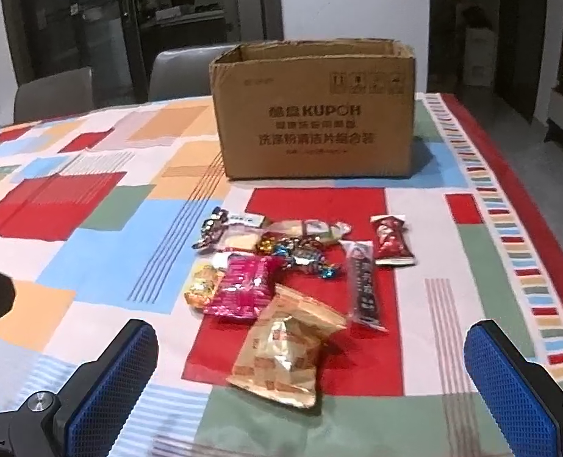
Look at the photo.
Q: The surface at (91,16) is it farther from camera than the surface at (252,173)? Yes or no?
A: Yes
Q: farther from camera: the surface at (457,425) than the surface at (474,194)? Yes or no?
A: No
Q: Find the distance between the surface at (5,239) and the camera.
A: About 0.418m
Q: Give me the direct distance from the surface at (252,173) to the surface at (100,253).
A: About 0.207m
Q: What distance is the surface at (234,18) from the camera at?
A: About 1.582m
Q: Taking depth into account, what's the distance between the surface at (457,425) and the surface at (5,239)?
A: About 0.551m
